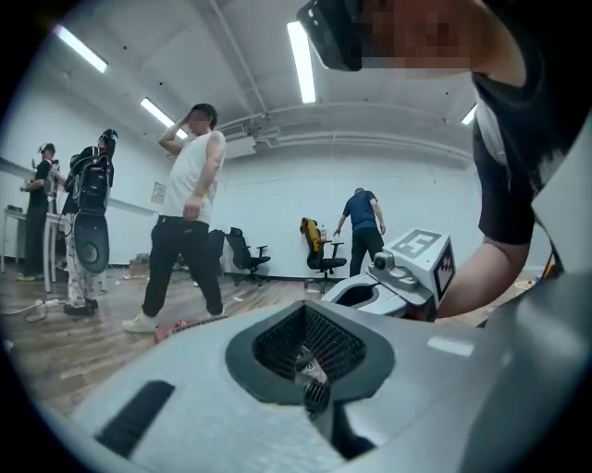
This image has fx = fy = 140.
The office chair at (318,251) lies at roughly 2.16m from the camera.
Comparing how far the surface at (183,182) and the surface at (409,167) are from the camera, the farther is the surface at (409,167).
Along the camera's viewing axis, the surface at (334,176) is 2.87m out.
